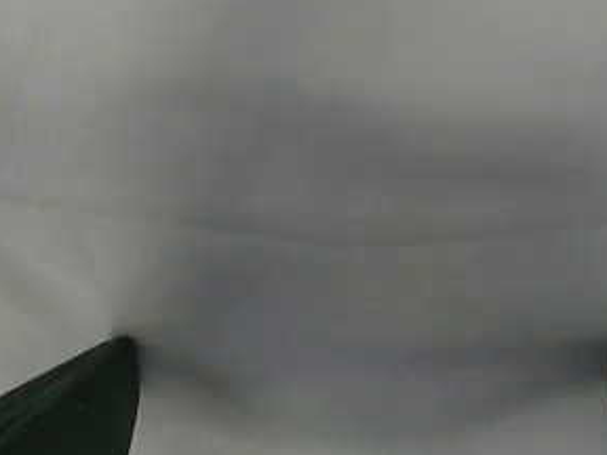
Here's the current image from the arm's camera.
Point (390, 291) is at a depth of 5.7 in.
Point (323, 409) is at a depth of 6.3 in.
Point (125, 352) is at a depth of 5.7 in.
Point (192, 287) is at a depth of 5.8 in.
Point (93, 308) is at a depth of 5.9 in.
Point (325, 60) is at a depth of 4.9 in.
